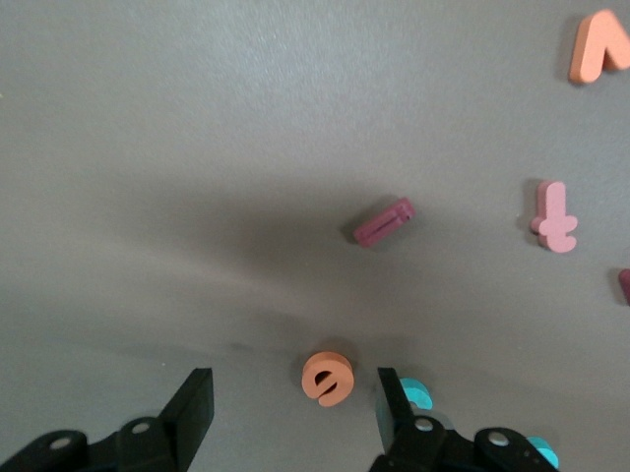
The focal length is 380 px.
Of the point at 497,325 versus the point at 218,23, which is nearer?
the point at 218,23

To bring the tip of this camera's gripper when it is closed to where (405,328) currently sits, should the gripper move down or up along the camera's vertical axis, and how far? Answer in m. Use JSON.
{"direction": "up", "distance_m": 0.019}

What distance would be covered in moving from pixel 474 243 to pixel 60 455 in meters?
0.168

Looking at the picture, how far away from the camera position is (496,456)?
9.5 cm

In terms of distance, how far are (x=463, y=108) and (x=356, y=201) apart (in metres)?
0.059

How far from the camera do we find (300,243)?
0.173 metres

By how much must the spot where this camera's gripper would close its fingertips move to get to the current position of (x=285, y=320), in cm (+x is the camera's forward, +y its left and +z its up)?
(1.9, 0.5, 2.4)

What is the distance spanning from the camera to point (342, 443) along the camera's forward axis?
0.204 meters

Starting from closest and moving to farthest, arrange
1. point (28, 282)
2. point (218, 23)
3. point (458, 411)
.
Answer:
point (218, 23) < point (28, 282) < point (458, 411)

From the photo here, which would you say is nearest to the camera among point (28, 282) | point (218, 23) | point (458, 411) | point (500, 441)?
point (500, 441)

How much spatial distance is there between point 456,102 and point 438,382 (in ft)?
0.446

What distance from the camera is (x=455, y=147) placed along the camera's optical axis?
0.538 ft

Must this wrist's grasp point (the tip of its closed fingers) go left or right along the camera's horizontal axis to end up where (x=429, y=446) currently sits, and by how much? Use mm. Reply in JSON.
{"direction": "right", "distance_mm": 40}

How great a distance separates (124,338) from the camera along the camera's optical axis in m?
0.183

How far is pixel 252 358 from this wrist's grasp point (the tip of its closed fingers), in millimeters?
33

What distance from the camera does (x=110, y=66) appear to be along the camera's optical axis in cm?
15.0

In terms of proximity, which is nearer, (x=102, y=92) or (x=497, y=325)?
(x=102, y=92)

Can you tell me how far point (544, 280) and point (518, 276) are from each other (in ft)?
0.045

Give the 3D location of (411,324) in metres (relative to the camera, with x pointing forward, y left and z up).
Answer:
(0.186, -0.046, -0.041)

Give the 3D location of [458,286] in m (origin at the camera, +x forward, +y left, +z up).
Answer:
(0.181, -0.067, -0.022)

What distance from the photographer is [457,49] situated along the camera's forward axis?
15.3cm

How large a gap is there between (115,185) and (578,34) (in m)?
0.201

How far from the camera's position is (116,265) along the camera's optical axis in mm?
173

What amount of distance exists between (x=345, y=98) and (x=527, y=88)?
77 millimetres

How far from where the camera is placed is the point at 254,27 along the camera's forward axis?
0.487ft

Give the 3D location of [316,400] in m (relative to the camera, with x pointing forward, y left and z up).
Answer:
(0.196, 0.001, -0.083)

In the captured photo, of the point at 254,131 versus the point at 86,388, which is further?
the point at 86,388
